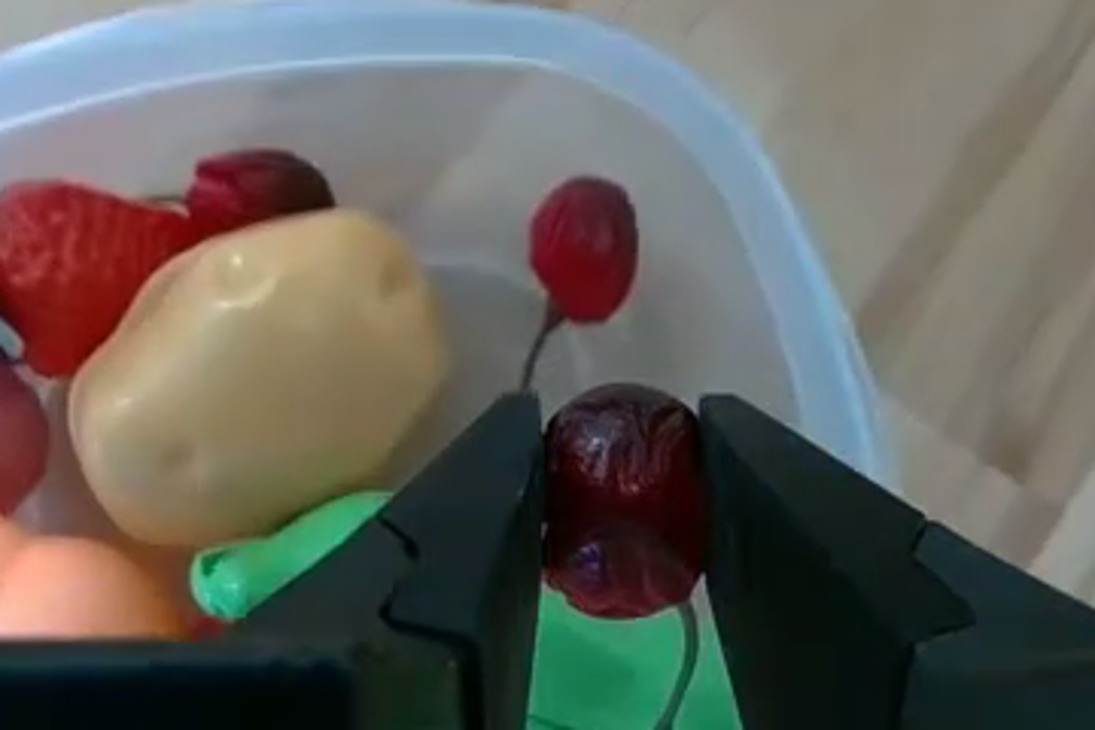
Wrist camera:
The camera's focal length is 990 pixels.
i wonder if the beige potato is wider than 10 cm
[a] Yes
[b] No
Answer: [b] No
i wonder if the loose red berry at <582, 241> is wider than 3 cm
[a] No
[b] Yes
Answer: [a] No
checking depth order, the dark red berry at <622, 500> or the strawberry nearer the camera?
[a] the strawberry
[b] the dark red berry
Answer: [b] the dark red berry
